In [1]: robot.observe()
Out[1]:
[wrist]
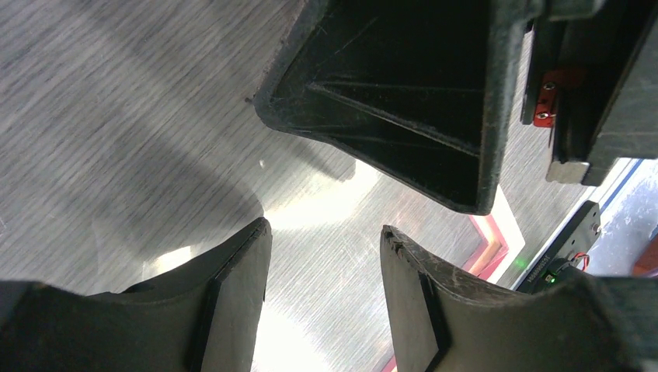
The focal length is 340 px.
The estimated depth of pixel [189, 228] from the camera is 13.9 cm.
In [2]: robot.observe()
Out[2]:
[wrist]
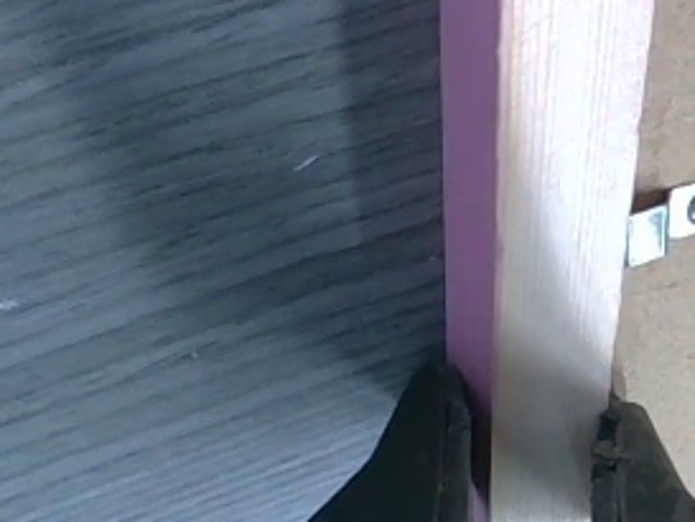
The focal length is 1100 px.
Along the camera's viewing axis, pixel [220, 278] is 13.3 cm out.
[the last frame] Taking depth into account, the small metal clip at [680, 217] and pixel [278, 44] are 5.8 cm apart.
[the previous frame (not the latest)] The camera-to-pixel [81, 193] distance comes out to 11.5 cm.
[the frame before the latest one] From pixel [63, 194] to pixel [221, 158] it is 5.4 cm.
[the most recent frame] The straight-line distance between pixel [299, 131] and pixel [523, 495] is 5.6 cm.
